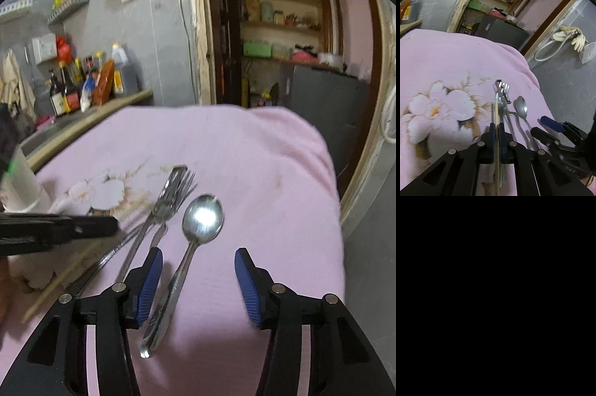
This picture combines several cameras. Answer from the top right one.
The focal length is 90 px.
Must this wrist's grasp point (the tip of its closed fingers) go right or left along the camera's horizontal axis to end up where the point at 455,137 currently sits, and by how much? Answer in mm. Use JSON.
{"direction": "left", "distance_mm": 47}

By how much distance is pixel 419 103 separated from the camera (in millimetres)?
90

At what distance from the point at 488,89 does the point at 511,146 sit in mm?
117

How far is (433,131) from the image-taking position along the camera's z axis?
84 mm

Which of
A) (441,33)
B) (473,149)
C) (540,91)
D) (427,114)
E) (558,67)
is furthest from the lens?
(540,91)

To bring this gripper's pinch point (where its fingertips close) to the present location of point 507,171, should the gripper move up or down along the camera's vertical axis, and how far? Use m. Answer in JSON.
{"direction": "down", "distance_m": 0.063}

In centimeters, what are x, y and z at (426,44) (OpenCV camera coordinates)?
(-17.6, -13.5, 14.9)

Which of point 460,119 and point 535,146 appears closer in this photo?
point 460,119

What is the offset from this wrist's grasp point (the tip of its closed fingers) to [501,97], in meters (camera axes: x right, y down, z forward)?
(0.010, -0.042, 0.040)

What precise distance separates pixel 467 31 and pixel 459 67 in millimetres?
1498

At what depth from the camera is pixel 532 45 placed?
73.8cm

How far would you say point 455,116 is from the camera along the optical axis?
4.32 inches

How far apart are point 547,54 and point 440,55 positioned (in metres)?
0.903

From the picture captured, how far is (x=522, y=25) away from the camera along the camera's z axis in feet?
3.575

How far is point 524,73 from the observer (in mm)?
285

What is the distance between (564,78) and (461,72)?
77.1 centimetres

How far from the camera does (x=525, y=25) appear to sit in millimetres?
1036

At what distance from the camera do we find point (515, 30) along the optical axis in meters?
0.854

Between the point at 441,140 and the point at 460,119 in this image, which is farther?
the point at 460,119

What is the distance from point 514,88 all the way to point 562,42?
71.3cm

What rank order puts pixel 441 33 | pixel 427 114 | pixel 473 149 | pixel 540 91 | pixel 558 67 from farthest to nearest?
pixel 540 91, pixel 558 67, pixel 441 33, pixel 427 114, pixel 473 149

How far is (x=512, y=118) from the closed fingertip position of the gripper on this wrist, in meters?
0.043

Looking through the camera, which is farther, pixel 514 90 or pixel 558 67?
pixel 558 67

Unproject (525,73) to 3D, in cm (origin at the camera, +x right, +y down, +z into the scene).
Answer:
(9.1, -8.3, 28.7)

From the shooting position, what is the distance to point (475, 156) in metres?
0.060

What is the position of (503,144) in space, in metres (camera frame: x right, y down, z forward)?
(0.005, 0.043, 0.079)

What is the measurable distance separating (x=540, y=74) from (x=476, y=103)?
85.2 centimetres
